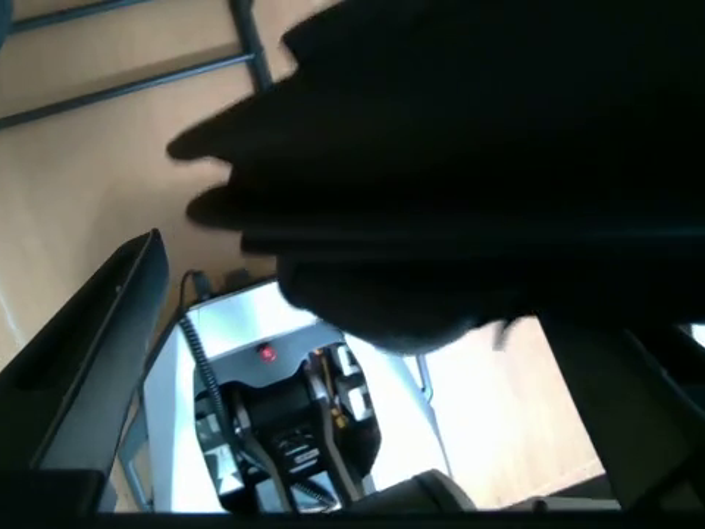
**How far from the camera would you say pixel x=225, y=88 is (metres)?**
About 1.046 m.

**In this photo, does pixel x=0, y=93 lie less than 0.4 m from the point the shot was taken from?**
No.

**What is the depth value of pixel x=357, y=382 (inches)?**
About 39.7 in.

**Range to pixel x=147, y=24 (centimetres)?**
About 97.7 cm.

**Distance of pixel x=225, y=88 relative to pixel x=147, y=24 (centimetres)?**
About 20.4 cm.

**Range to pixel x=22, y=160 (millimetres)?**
About 921 mm.

